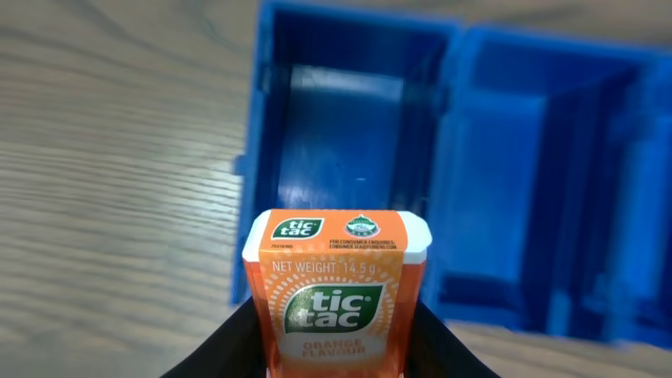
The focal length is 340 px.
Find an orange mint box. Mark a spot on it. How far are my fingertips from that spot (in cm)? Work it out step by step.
Where the fingertips would meet: pixel (329, 315), depth ≈ 9.6 cm
Orange mint box: pixel (334, 260), depth ≈ 6.7 cm
Forward = object depth - fingertip depth = 6.7 - 9.6 = -2.9 cm
Right of the fingertips ≈ 0.1 cm
Down from the fingertips ≈ -2.2 cm
Distance = √(forward² + right² + down²) = √((-2.9)² + 0.1² + (-2.2)²) = 3.6 cm
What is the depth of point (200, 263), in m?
0.246
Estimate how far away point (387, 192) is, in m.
0.240
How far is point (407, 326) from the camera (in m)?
0.076
